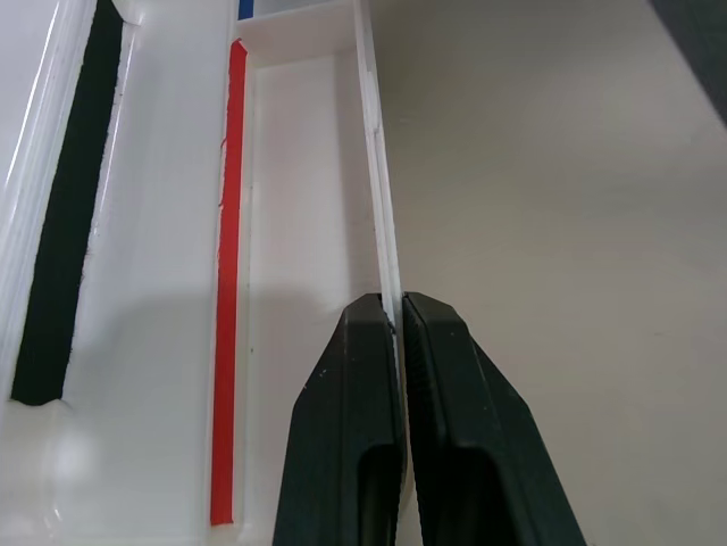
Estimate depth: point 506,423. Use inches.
2.5
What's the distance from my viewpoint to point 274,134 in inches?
5.8
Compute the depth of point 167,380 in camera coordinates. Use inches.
4.1
